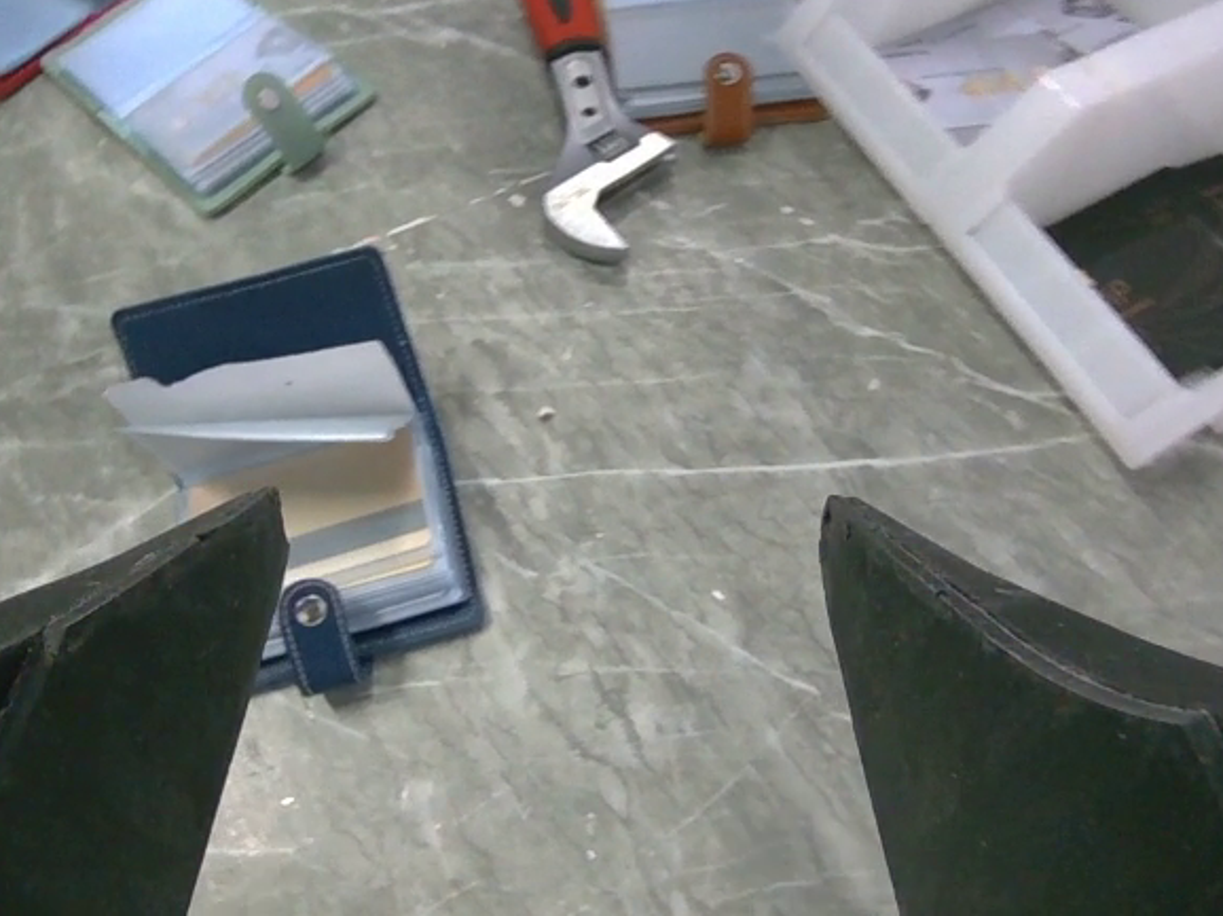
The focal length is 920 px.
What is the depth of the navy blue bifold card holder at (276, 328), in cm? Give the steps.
Actual size ≈ 15.1 cm
Edges: (231, 282), (364, 681)
Apparent size = √((364 − 231)² + (681 − 282)²) = 421 px
Depth = focal length × actual size / apparent size = 920 × 15.1 / 421 = 33.0 cm
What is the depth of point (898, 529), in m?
0.122
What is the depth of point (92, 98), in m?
0.463
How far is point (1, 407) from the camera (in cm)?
38.7
